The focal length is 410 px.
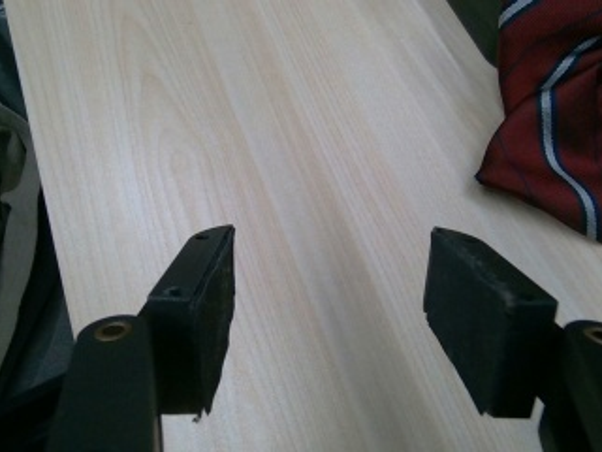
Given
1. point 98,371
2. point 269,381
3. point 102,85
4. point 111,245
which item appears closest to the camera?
point 98,371

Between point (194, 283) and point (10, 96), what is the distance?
0.300 metres

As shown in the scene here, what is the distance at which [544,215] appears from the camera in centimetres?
18.0

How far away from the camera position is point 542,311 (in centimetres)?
7.0

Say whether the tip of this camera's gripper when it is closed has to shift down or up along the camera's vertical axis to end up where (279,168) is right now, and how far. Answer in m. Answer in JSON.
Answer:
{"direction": "up", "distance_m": 0.036}

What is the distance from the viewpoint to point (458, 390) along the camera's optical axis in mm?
164

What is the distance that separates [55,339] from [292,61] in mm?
225

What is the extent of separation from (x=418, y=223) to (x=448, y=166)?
3.1cm

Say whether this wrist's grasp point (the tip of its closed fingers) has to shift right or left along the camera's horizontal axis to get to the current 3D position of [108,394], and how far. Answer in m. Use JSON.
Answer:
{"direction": "left", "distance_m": 0.032}

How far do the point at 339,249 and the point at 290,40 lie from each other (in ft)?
0.377

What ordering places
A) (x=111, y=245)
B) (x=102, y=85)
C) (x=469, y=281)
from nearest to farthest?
1. (x=469, y=281)
2. (x=111, y=245)
3. (x=102, y=85)

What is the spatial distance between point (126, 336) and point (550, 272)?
0.172 m

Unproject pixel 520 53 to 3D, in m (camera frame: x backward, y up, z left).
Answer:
(-0.172, 0.072, -0.092)

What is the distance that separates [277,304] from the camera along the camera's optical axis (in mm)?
179

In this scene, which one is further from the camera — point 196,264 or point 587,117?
point 587,117

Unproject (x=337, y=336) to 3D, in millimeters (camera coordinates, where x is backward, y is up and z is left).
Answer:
(-173, -47, -15)

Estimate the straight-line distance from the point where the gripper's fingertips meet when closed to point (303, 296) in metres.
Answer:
0.070

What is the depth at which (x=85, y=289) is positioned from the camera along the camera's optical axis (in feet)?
0.613

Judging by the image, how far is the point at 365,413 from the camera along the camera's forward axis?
165mm

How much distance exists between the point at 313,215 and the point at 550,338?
0.411ft

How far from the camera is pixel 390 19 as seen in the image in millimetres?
213

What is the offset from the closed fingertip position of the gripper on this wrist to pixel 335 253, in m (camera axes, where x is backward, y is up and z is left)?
(-0.070, -0.004, -0.009)

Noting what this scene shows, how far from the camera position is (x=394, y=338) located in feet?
0.563

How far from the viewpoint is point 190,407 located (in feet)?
0.245

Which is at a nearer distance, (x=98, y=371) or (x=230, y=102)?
(x=98, y=371)

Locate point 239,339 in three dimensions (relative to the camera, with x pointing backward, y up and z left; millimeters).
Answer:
(-176, -49, 27)

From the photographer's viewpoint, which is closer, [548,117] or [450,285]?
[450,285]
